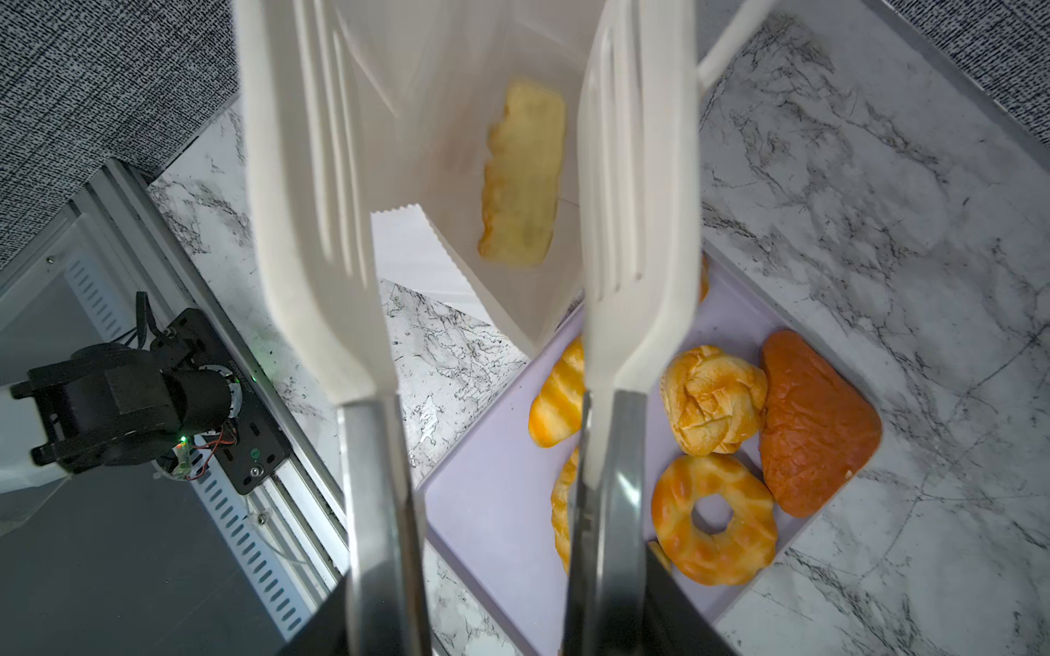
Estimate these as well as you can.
How much distance separates the camera from the doughnut at 719,558? Tell me briefly.
Answer:
From the viewpoint of this photo, the doughnut at 719,558 is 0.316 m away.
How much distance separates the camera from the lilac tray at 486,490? Tell me briefly.
Answer:
From the viewpoint of this photo, the lilac tray at 486,490 is 0.367 m away.
How wide is the doughnut at 719,558 from the gripper's point of view? Tell me briefly.
Answer:
The real-world width of the doughnut at 719,558 is close to 0.098 m.
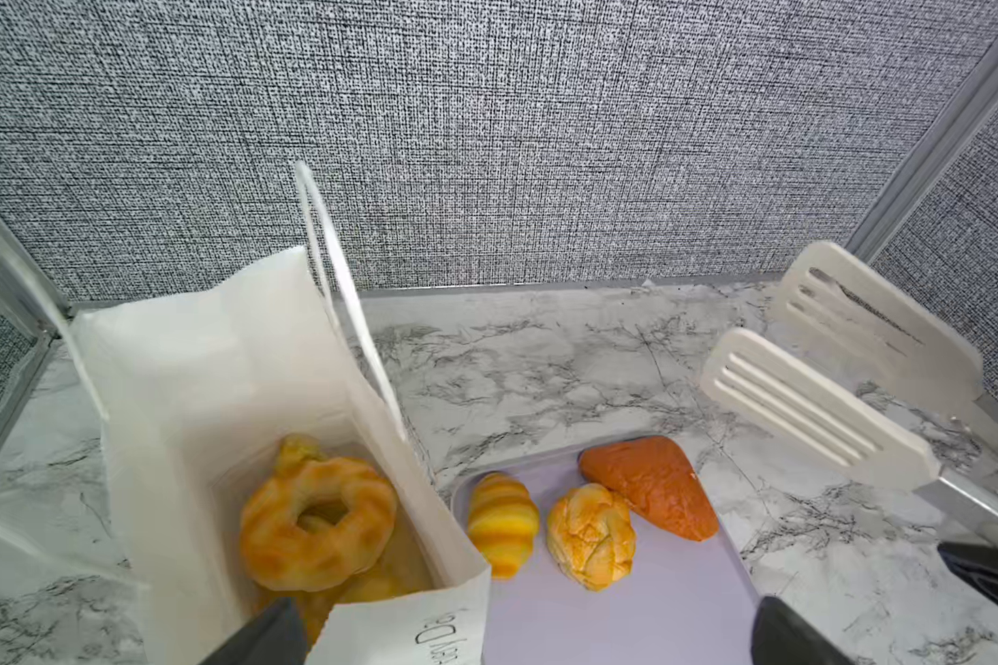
How much distance separates the camera from the doughnut at 296,557? Tell me briefly.
Answer:
From the viewpoint of this photo, the doughnut at 296,557 is 0.290 m away.
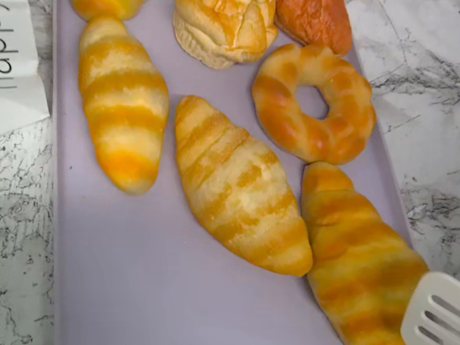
How much distance separates the camera from the doughnut at 330,140? Tell me briefly.
Answer:
From the viewpoint of this photo, the doughnut at 330,140 is 0.300 m away.
